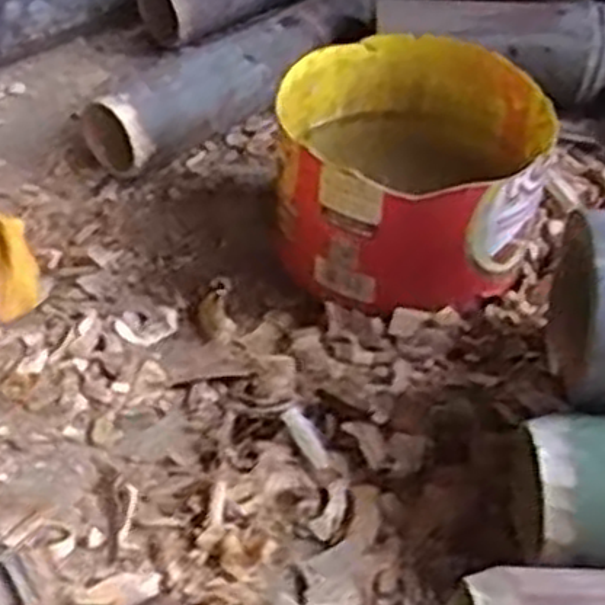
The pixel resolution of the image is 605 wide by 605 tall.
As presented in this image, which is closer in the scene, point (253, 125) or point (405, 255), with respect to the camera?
point (405, 255)

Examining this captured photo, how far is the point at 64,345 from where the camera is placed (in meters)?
0.53

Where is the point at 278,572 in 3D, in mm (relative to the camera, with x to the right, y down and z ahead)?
(-10, 114, 434)

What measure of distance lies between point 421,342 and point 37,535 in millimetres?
211

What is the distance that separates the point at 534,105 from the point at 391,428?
20.9cm

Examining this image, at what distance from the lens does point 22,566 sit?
433 mm

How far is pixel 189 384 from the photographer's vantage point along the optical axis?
514 millimetres

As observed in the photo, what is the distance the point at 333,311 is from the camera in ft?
1.78

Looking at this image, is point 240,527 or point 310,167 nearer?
point 240,527

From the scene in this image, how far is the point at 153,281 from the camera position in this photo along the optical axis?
1.893 ft

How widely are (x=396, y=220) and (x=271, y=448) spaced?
128mm

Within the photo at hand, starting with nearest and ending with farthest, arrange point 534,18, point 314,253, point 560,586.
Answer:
point 560,586 < point 314,253 < point 534,18

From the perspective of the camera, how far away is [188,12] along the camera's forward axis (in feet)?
2.48

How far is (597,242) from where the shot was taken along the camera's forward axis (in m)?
0.40

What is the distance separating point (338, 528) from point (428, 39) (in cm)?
30.1

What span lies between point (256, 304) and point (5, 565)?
0.20 m

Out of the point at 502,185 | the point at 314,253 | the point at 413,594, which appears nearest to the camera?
the point at 413,594

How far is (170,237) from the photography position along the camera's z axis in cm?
60.8

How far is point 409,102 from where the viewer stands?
615 millimetres

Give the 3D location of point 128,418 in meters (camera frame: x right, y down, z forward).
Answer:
(-0.085, 0.057, 0.498)

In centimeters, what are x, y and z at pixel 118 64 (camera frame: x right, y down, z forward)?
(-14.4, -18.7, 78.3)

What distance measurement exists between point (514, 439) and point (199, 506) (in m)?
0.14

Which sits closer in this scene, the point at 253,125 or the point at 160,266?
the point at 160,266
